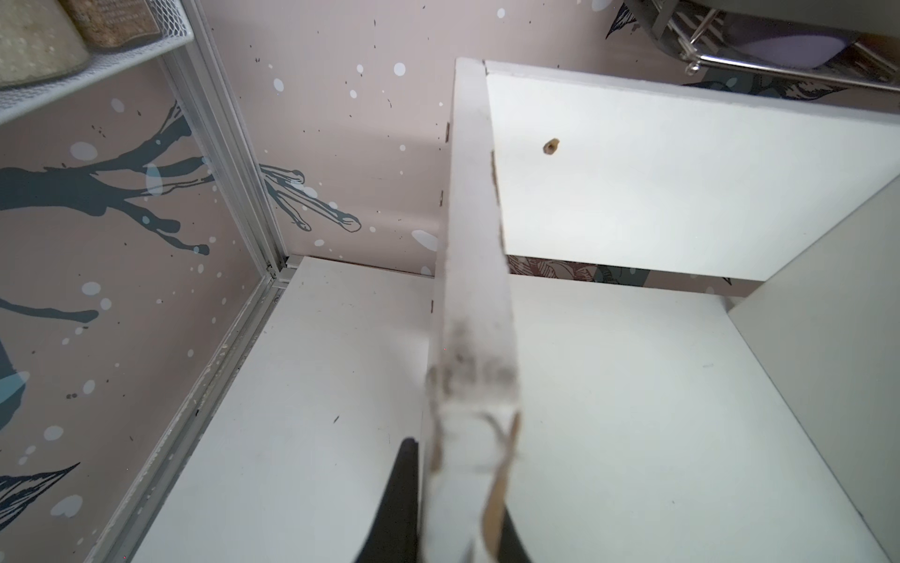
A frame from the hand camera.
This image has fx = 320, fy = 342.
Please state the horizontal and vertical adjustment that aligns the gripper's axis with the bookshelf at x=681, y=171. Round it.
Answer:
Right 11 centimetres; up 6 centimetres
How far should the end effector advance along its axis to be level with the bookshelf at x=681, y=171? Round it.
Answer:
9 centimetres
